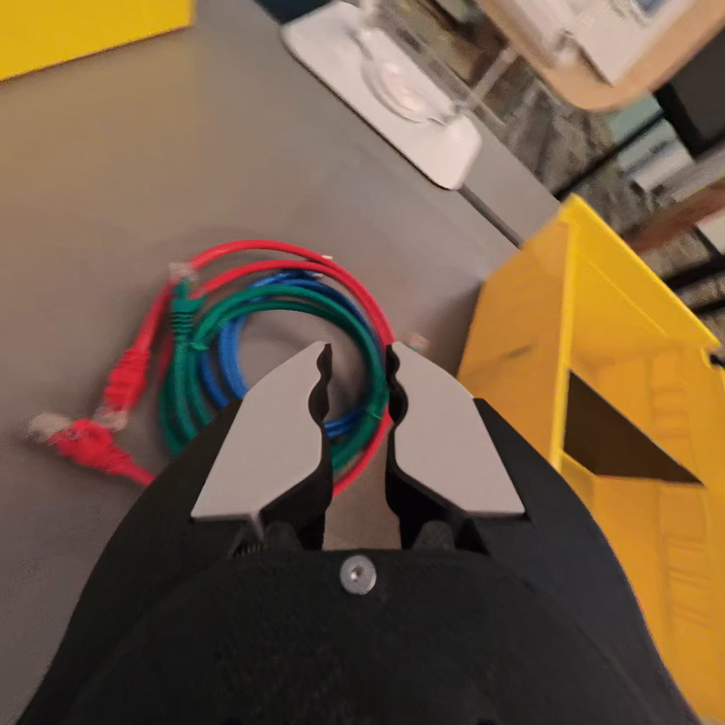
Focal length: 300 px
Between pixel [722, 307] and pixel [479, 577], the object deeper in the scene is pixel [722, 307].
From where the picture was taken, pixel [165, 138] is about 8.3 in away.
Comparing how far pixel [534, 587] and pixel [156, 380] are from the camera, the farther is pixel [156, 380].
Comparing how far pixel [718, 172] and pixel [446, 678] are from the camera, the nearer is pixel [446, 678].
